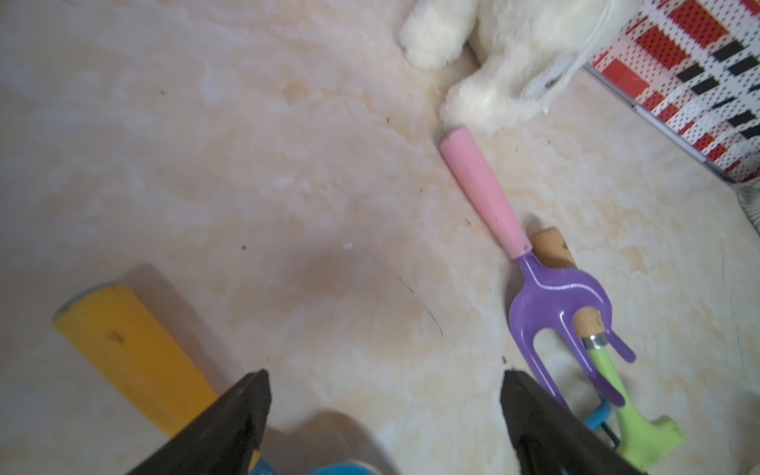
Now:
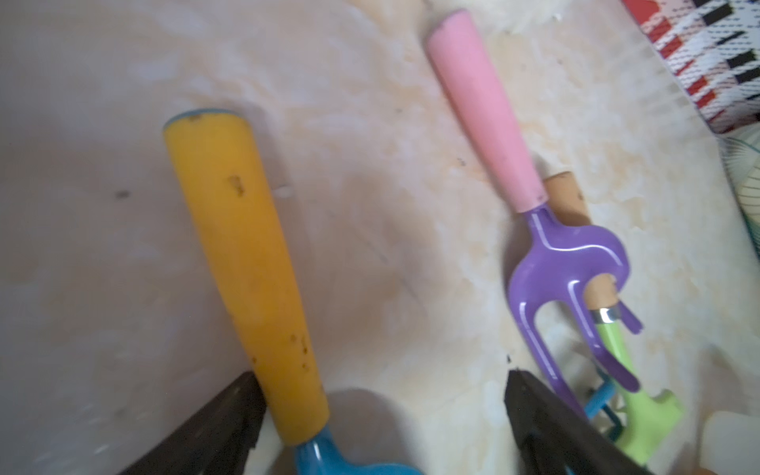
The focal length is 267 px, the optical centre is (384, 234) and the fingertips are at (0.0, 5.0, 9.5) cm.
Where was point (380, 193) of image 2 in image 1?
[408, 246]
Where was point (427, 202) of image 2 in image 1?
[442, 251]
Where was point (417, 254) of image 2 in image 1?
[434, 288]
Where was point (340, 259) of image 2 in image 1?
[381, 290]
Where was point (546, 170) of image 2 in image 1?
[539, 225]
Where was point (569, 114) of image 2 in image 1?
[560, 180]
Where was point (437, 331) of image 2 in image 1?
[451, 346]
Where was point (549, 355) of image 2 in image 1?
[548, 374]
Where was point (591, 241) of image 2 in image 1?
[574, 281]
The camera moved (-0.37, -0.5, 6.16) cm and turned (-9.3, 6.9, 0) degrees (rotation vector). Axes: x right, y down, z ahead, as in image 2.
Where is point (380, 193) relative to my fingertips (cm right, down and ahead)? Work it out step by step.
Same point in image 1: (408, 246)
Lens distortion: small
Without the rotation = (408, 246) rotated by (9.3, -6.9, 0) degrees = (376, 202)
Parallax in y = 202 − 193 = 9 px, too small to triangulate
Estimated depth ≈ 12.8 cm
Right of the camera ≈ -0.1 cm
Down from the camera ≈ -1.8 cm
From the fingertips = (right, down, depth) − fingertips = (-0.1, -1.8, 12.8) − (0.0, 5.0, 9.5) = (-0.1, -6.8, 3.3) cm
Would closing now pinch that exact spot? no
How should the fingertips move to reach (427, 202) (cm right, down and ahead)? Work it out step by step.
Same point in image 1: (442, 251)
Lens distortion: small
Without the rotation = (442, 251) rotated by (9.3, -6.9, 0) degrees = (409, 208)
Parallax in x = 409 − 427 = -18 px
Pixels from centre = 409 − 384 = 25 px
Depth = (focal length × move right − pixels from centre × move ahead) / parallax = (267 × (-0.37) − 25 × 6.16) / (-18) = (-98.79 − 154) / (-18) = -252.79 / (-18) = 14.0 cm
Right of the camera = (x − centre x) × depth / focal length = (427 − 384) × 14.0 / 267 = 2.3 cm
Down from the camera = (y − centre y) × depth / focal length = (202 − 234) × 14.0 / 267 = -1.7 cm
From the fingertips = (right, down, depth) − fingertips = (2.3, -1.7, 14.0) − (0.0, 5.0, 9.5) = (2.3, -6.7, 4.5) cm
Would closing now pinch that exact spot? no
